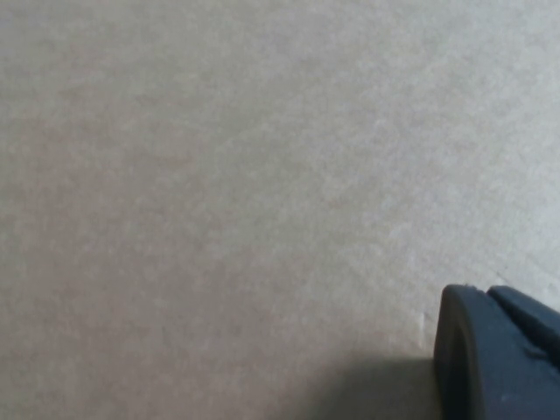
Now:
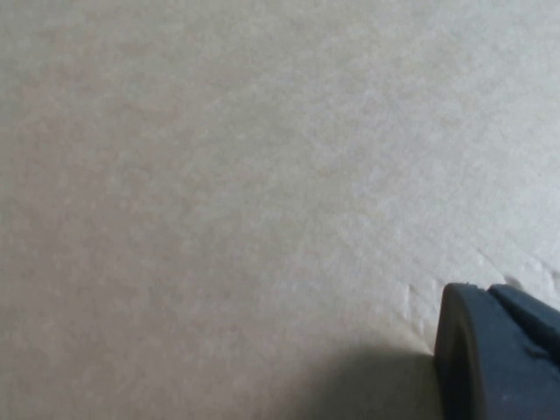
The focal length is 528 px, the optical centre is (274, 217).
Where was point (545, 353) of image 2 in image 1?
on the gripper
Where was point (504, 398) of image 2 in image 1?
on the gripper
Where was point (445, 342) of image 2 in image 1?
on the gripper
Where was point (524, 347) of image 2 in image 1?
on the gripper
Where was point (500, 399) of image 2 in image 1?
on the gripper
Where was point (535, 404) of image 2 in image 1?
on the gripper
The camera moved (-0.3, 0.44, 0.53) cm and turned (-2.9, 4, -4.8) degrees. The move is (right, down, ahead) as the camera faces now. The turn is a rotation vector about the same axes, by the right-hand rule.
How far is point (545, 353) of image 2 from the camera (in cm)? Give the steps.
Match in image 1: it moves with the camera, so can't triangulate
Depth by eye ≈ 8.8 cm
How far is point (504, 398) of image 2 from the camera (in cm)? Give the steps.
Match in image 1: it moves with the camera, so can't triangulate
Depth by eye ≈ 7.5 cm
